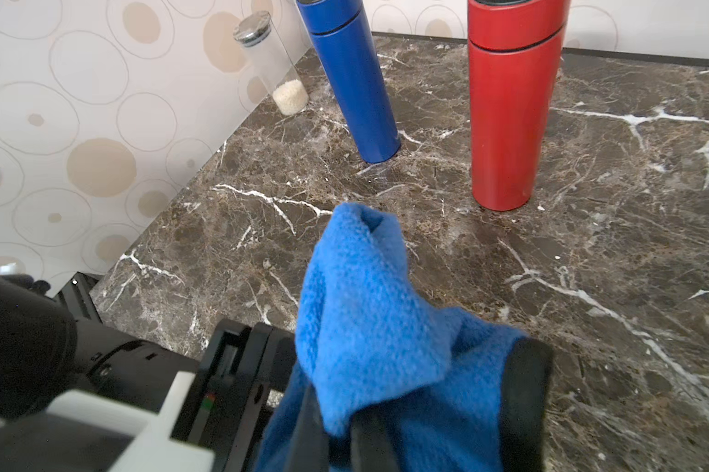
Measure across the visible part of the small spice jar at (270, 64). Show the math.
Physical span ≈ 6.0 cm
Edges: (257, 71), (288, 56)
Apparent span = √((288 − 257)² + (71 − 56)²) = 34 px
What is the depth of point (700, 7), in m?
0.36
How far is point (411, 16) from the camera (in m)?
0.60
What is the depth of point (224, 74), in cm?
66.7
